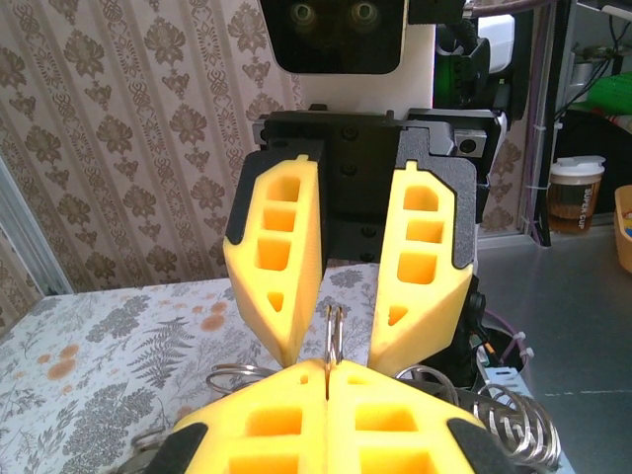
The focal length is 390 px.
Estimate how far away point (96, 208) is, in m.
0.775
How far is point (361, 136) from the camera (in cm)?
14.2
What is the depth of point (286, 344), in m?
0.101
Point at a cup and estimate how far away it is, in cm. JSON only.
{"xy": [576, 177], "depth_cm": 68.4}
